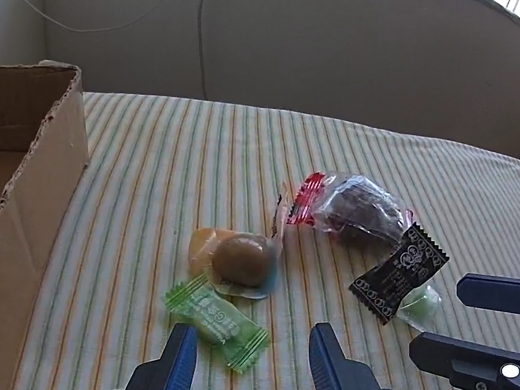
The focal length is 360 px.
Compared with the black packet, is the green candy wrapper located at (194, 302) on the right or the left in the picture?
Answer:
Left.
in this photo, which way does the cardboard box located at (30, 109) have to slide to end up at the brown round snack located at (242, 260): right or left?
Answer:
Right.
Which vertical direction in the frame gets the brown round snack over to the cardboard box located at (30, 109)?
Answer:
Up.
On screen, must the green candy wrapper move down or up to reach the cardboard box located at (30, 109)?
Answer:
Up.
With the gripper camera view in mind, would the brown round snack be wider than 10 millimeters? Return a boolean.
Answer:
True
